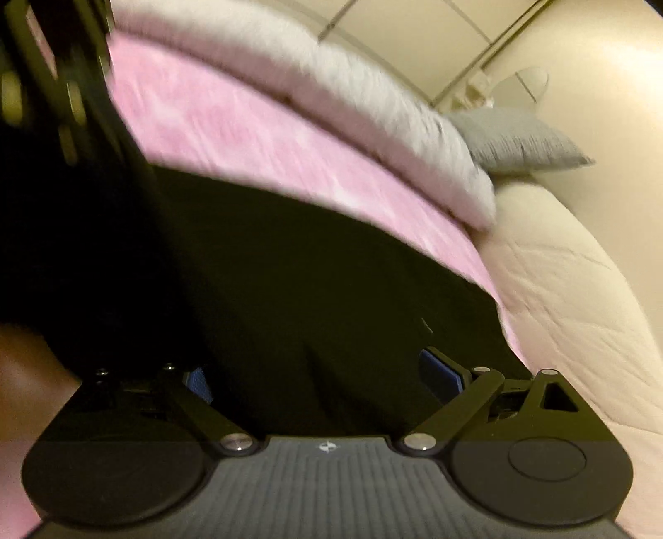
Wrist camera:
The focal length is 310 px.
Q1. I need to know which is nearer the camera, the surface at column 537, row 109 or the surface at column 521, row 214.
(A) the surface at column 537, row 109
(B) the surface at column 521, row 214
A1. (B) the surface at column 521, row 214

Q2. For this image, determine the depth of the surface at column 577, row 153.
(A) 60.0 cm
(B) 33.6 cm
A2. (A) 60.0 cm

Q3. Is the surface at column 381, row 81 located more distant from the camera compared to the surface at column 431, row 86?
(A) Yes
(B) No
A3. (B) No

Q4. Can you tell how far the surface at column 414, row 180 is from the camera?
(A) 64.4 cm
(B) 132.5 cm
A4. (A) 64.4 cm

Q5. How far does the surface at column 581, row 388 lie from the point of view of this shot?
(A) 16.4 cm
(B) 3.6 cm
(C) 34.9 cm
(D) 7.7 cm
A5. (C) 34.9 cm

